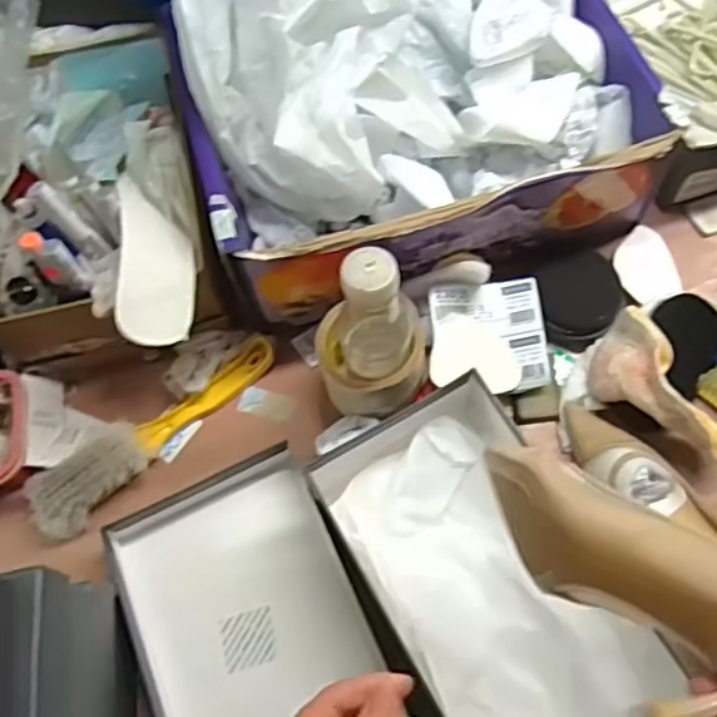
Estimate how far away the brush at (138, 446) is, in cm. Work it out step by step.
Opposite edges: (31, 520), (276, 355)
True size across the line of sight ≈ 25.8 cm
Size in pixels = sqrt((276 - 31)^2 + (520 - 355)^2) = 295 px
Focal length ≈ 740 px
Depth = focal length * true size / size in pixels = 740 * 25.8 / 295 = 64.7 cm
